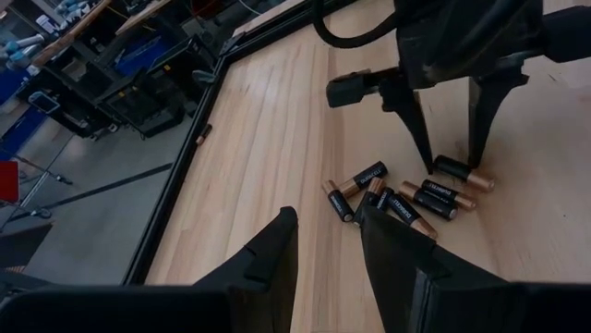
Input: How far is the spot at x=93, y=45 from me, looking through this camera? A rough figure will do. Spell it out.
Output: three thousand eighty-nine millimetres
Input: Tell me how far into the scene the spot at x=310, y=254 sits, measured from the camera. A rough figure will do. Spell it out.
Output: two hundred eighty-four millimetres
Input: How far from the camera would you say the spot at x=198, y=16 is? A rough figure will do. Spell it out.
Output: three thousand three hundred twenty-three millimetres
